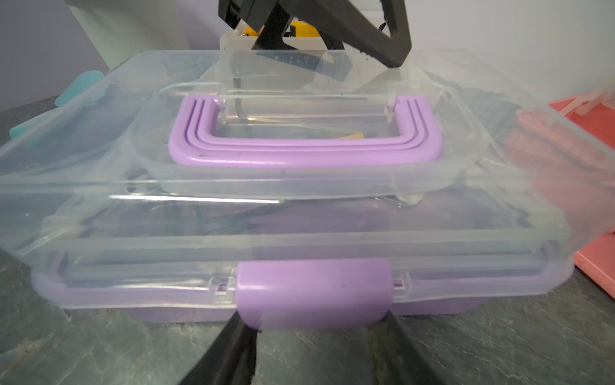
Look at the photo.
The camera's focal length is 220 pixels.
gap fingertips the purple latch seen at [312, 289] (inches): 1.5
